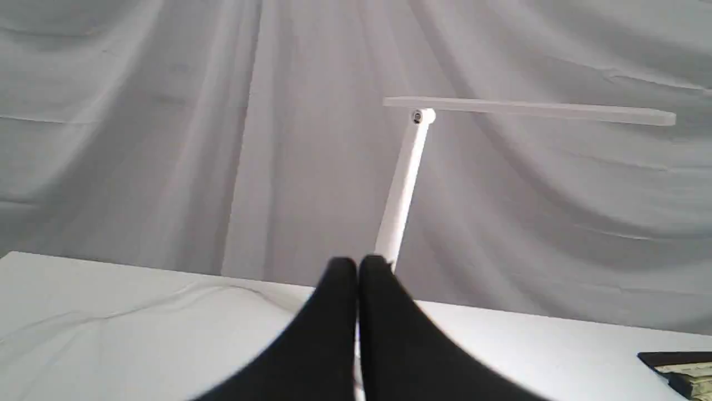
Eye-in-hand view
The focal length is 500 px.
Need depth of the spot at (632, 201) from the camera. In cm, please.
about 160.7 cm
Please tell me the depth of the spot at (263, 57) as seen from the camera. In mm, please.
about 1377 mm
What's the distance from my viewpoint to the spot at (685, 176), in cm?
about 158.3 cm
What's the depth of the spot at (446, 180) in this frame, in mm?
about 1575 mm
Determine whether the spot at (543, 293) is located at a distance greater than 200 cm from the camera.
no
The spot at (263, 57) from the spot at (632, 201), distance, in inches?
about 48.4 in
